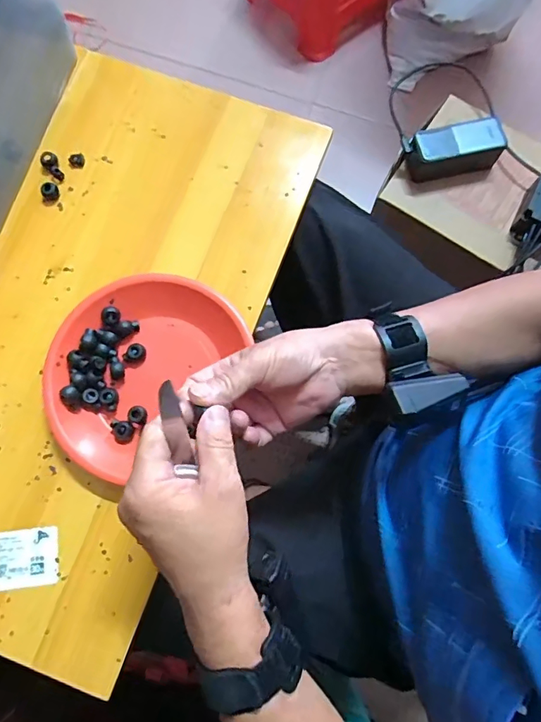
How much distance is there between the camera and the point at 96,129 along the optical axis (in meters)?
0.504

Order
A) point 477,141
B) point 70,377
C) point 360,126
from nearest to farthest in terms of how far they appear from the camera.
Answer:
1. point 70,377
2. point 477,141
3. point 360,126

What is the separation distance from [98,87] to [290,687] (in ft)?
1.967

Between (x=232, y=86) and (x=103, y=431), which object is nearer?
(x=103, y=431)

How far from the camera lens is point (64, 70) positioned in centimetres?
51.3

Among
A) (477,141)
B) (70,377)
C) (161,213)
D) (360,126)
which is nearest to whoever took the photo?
(70,377)

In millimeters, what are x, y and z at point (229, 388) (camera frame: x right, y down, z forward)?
(-30, 20, 341)

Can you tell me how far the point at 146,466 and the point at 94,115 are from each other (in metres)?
0.418

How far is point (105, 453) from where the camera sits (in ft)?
1.395

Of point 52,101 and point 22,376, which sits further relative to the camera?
point 52,101

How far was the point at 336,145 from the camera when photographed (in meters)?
1.006

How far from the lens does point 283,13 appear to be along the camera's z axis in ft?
3.447

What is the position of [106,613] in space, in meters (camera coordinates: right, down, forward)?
(-0.148, 0.227, 0.415)

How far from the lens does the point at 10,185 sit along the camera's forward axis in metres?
0.488

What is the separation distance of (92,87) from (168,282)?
0.864ft

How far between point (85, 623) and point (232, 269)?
0.357 m

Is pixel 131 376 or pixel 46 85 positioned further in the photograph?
pixel 46 85

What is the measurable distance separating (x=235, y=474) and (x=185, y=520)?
0.042 m

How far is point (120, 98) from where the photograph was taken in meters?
0.514

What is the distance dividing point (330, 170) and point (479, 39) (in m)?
0.436

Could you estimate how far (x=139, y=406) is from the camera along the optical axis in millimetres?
443

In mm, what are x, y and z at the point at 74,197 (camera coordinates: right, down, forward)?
(-210, -175, 492)

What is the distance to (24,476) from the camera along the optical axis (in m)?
0.436
